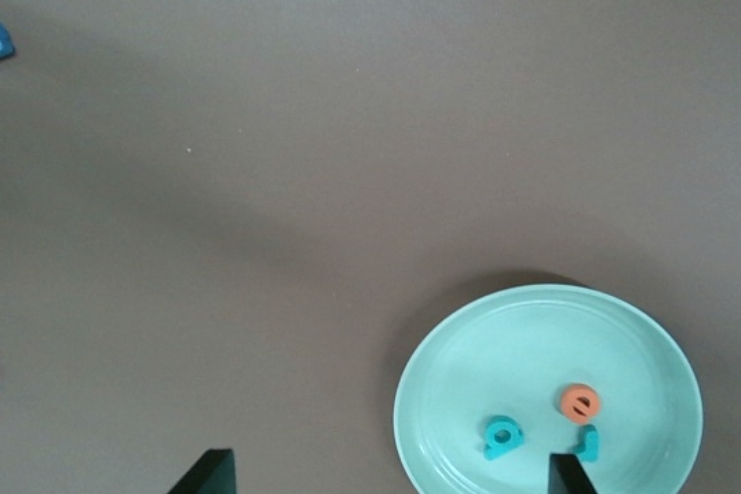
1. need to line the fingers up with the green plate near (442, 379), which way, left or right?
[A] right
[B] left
[A] right
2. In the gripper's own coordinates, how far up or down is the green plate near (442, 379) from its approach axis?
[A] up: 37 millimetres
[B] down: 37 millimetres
[B] down: 37 millimetres
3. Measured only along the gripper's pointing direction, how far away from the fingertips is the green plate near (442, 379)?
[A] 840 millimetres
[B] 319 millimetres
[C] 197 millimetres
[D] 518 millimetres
[C] 197 millimetres
